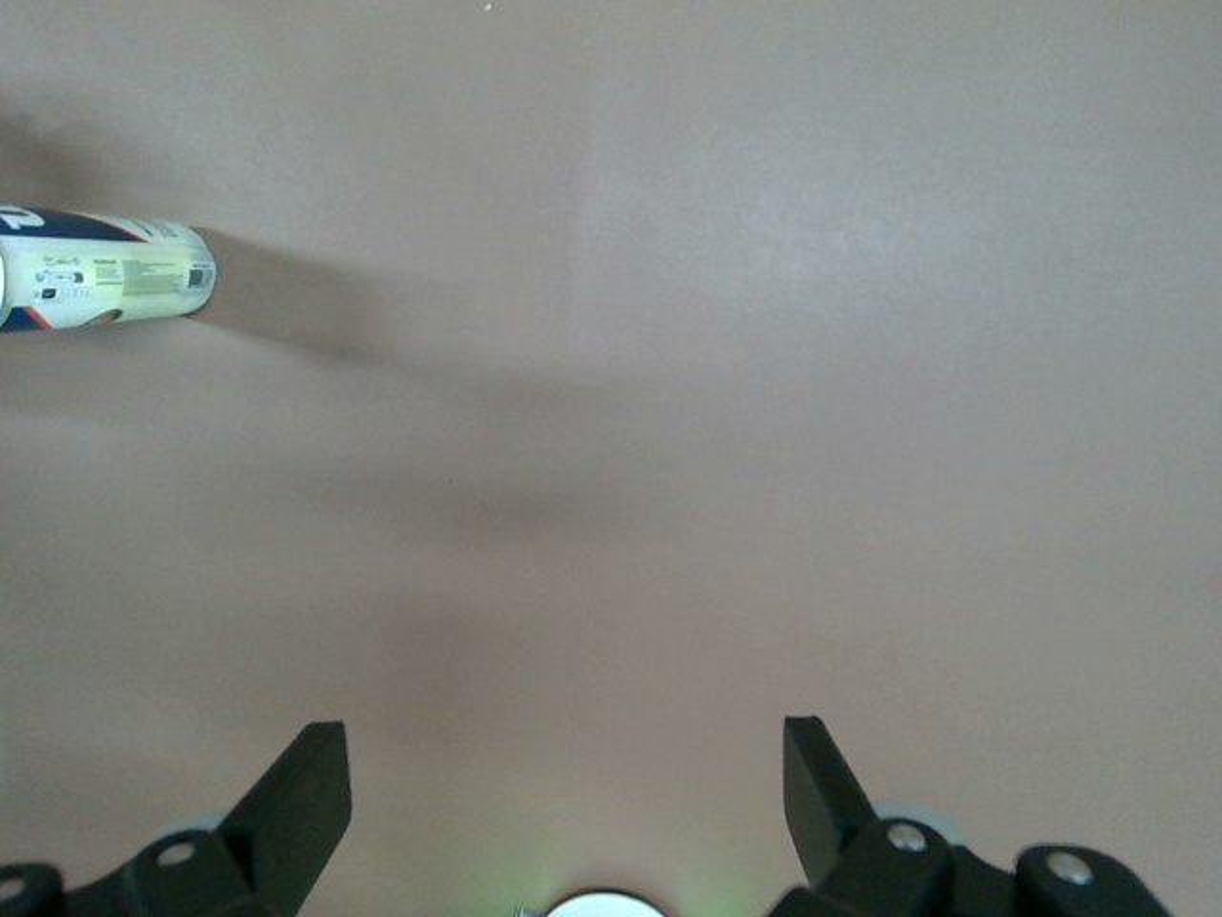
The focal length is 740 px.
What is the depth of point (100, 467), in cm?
64.5
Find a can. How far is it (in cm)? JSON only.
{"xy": [73, 268], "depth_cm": 45.1}
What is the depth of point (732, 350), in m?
0.585
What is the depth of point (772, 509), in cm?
61.1
